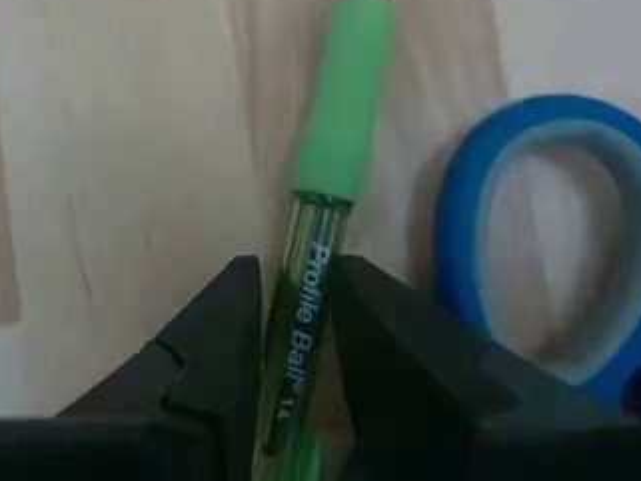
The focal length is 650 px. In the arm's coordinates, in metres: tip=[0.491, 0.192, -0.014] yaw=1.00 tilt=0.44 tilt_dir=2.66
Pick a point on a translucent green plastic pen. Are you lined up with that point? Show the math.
Translucent green plastic pen: pixel (320, 190)
Spot straight below the gripper: (301, 283)
Offset right in the picture ≈ 0.002 m
Offset up in the picture ≈ 0.015 m
Picture right, in the arm's axes = (cos(yaw), sin(yaw)) = (cos(1.00), sin(1.00)) = (0.540, 0.841)
Picture up, in the arm's axes = (-sin(yaw), cos(yaw)) = (-0.841, 0.540)
Move = offset right × picture right + offset up × picture up = 0.002 × (0.540, 0.841) + 0.015 × (-0.841, 0.540) = (-0.012, 0.010) m
Target = tip + move = (0.491, 0.192) + (-0.012, 0.010) = (0.479, 0.202) m
Length of the move = √((-0.012)² + 0.010²) = 0.016 m
Lined up (within 0.02 m)? 0.016 < 0.02, so yes
